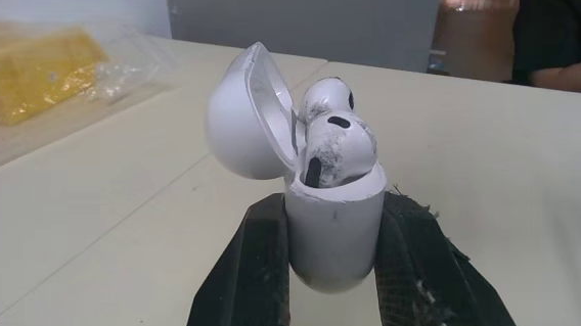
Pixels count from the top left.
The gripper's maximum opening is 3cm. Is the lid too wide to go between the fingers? nope
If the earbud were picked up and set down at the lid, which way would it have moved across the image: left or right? left
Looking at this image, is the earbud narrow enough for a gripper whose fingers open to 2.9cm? yep
